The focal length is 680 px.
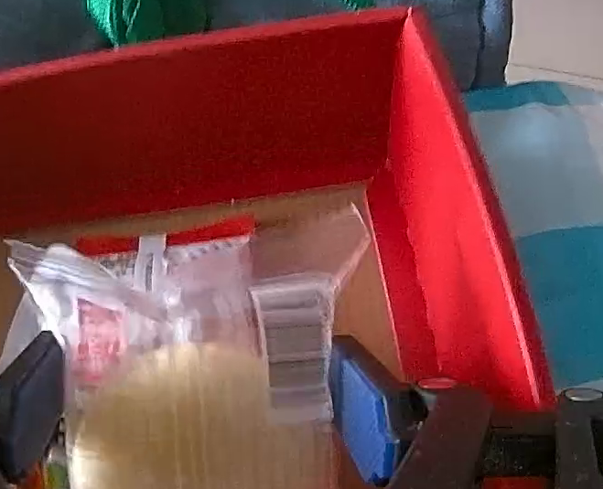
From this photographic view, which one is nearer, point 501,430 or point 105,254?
point 501,430

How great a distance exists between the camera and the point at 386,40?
0.200m

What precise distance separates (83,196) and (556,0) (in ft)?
2.193

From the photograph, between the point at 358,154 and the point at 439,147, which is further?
the point at 358,154

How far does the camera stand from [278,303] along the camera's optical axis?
0.448 ft

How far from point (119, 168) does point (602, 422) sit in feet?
0.591

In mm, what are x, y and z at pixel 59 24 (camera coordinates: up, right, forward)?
(82, -89, 233)

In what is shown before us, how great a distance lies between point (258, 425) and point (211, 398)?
0.011 meters

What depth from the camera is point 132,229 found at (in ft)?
0.781

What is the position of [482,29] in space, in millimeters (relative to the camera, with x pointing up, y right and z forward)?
(79, 71, 244)

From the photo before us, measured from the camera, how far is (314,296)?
0.137 meters

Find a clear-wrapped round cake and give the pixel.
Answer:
(188,434)

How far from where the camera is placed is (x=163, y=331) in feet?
0.454

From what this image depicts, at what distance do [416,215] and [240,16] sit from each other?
0.327 feet

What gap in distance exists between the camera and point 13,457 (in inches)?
3.66

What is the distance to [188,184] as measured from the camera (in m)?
0.235

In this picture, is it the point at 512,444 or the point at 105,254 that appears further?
the point at 105,254

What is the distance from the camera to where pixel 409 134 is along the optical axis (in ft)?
0.687
